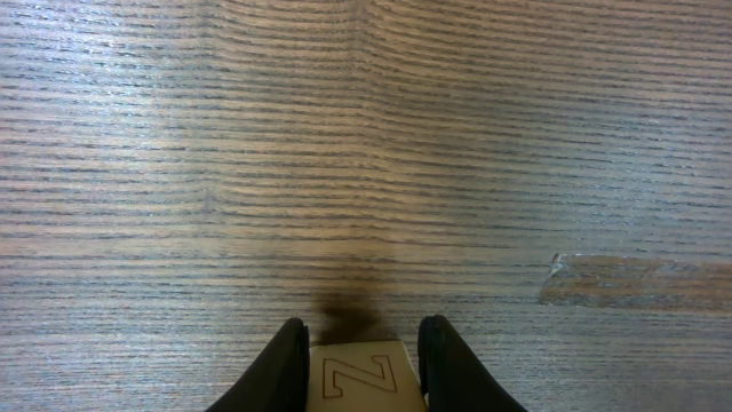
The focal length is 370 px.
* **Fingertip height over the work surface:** 1.7 centimetres
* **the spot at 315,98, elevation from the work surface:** 0.0 centimetres
